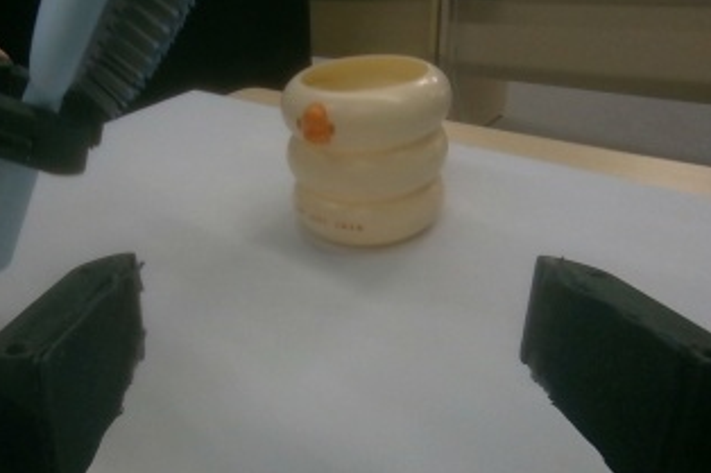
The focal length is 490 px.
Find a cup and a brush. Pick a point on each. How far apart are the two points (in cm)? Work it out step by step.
Cup: pixel (365, 150), depth ≈ 28.3 cm
Brush: pixel (62, 82), depth ≈ 17.9 cm
Gap in the image plane ≈ 12.7 cm
Depth gap = 28.3 − 17.9 = 10.4 cm
Distance = √(gap in the image plane² + depth gap²) = √(12.7² + 10.4²) = 16.4 cm
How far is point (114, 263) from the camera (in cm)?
8.9
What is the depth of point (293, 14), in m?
1.512
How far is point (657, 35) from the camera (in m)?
1.266
